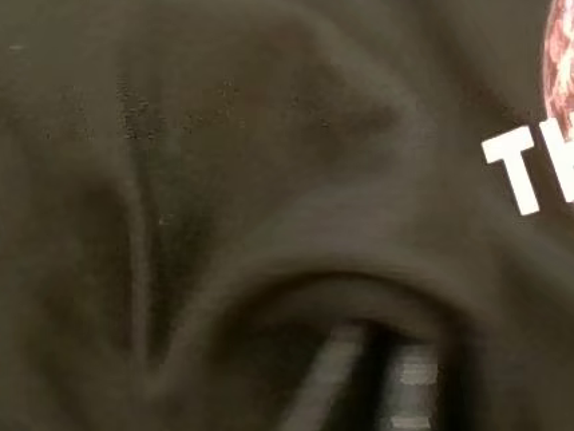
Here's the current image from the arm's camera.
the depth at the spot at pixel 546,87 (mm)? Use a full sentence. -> The spot at pixel 546,87 has a depth from the camera of 193 mm.
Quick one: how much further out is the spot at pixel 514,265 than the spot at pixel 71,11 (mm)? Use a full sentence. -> With the spot at pixel 71,11 set to zero depth, the spot at pixel 514,265 sits at 28 mm.
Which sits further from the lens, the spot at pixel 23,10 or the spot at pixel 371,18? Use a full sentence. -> As for the spot at pixel 371,18 and the spot at pixel 23,10, the farther away is the spot at pixel 371,18.
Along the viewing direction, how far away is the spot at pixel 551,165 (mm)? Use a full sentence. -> The distance from the camera to the spot at pixel 551,165 is 187 mm.
